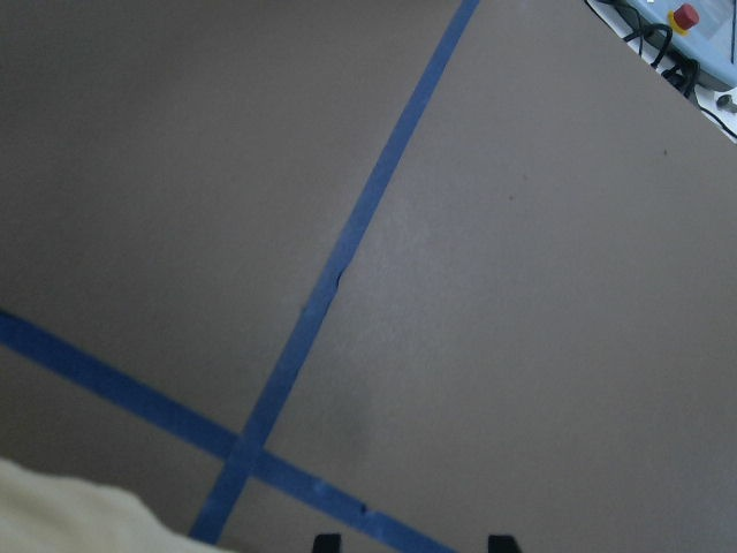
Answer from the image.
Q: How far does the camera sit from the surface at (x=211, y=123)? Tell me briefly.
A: It's roughly 23.3 cm from the lens.
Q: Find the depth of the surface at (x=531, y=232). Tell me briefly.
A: Maybe 30.2 cm.
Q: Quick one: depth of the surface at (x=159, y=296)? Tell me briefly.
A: Its depth is about 20.0 cm.
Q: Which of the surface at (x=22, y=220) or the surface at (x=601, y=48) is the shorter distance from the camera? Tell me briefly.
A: The surface at (x=22, y=220).
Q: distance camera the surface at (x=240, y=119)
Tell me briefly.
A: It's 24.0 cm away.
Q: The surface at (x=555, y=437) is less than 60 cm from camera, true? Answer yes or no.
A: yes
